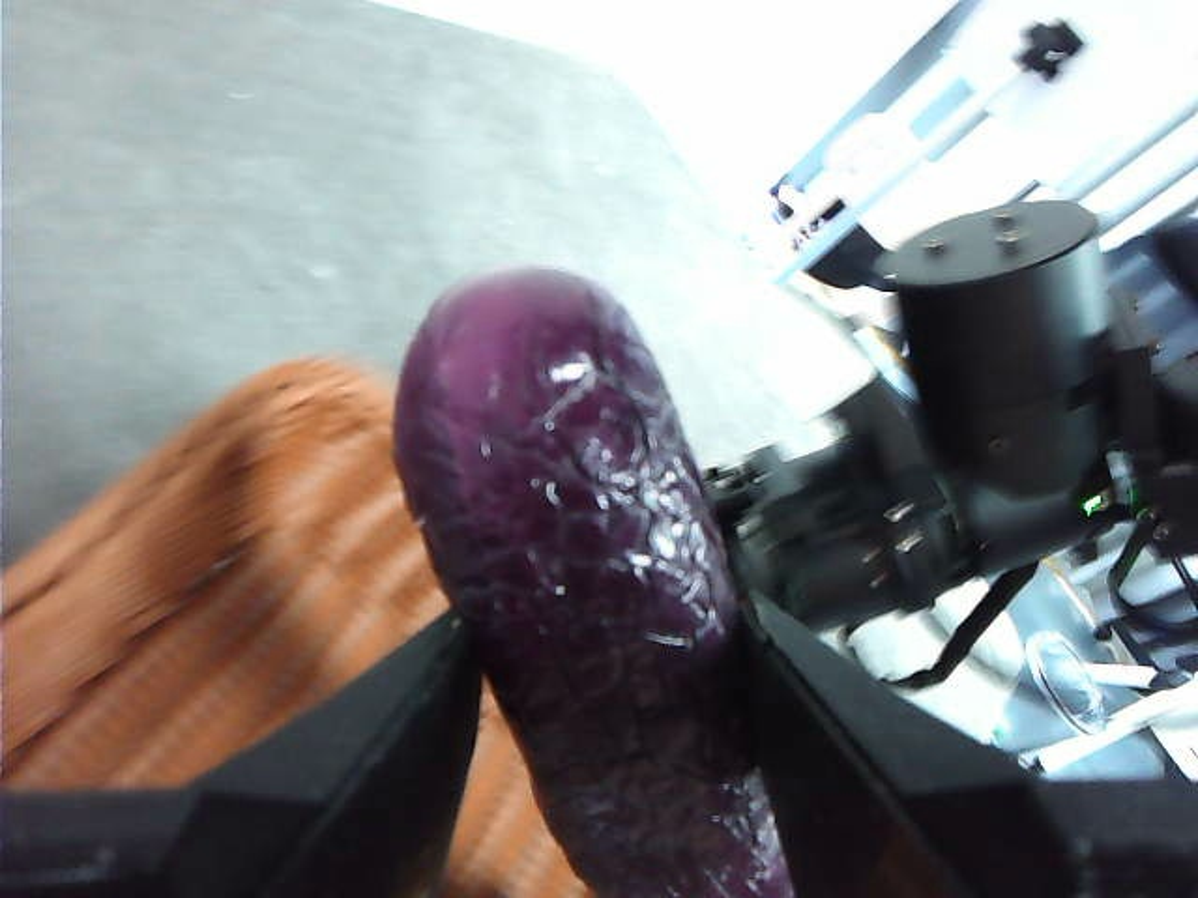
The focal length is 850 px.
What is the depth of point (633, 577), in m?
0.11
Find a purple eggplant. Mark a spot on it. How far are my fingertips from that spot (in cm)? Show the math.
Where the fingertips would meet: pixel (613, 622), depth ≈ 13.3 cm
Purple eggplant: pixel (547, 466), depth ≈ 10.5 cm
Ahead = object depth − fingertip depth = 10.5 − 13.3 = -2.8 cm
Right of the fingertips ≈ -0.8 cm
Down from the fingertips ≈ -2.5 cm
Distance = √(ahead² + right² + down²) = √((-2.8)² + (-0.8)² + (-2.5)²) = 3.8 cm
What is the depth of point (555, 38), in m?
0.91
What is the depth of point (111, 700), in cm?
28.0
